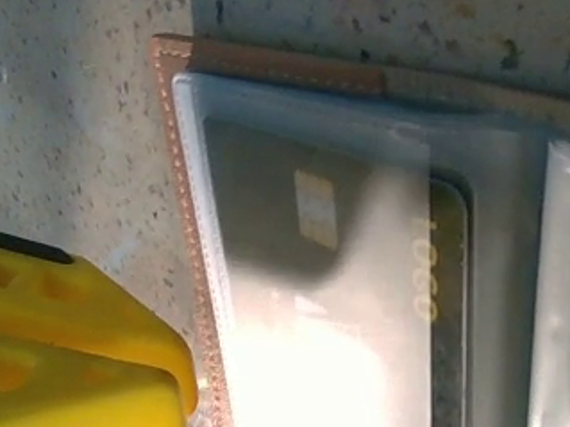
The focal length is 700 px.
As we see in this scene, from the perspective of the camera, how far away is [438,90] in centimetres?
9.1

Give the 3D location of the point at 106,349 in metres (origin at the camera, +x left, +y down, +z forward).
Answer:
(0.031, 0.024, 0.124)

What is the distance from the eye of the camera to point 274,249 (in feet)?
0.41

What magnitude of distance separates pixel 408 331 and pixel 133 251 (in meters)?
0.11

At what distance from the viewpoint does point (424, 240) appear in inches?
3.72

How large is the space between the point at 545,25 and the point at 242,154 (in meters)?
0.06

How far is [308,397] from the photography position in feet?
0.44

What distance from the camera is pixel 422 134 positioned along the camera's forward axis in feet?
0.29

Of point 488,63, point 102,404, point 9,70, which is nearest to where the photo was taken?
point 488,63

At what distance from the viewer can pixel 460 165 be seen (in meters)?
0.09

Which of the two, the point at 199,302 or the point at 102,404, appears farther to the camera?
the point at 199,302

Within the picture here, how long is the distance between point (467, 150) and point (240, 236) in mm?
58

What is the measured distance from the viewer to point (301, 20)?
0.354 feet

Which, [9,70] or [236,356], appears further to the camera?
[9,70]

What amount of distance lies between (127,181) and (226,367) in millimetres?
54

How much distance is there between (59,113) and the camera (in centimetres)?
20.0

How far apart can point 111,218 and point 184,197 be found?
50 millimetres

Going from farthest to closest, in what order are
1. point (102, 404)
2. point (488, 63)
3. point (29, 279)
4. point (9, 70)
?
point (9, 70), point (29, 279), point (102, 404), point (488, 63)

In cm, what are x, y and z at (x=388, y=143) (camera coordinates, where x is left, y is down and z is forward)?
(-1.4, -0.9, 9.4)

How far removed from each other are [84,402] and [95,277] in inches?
1.53

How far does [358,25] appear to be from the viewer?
99mm

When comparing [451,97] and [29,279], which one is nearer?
[451,97]

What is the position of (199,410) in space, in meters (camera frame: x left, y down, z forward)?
(0.024, 0.055, 0.197)
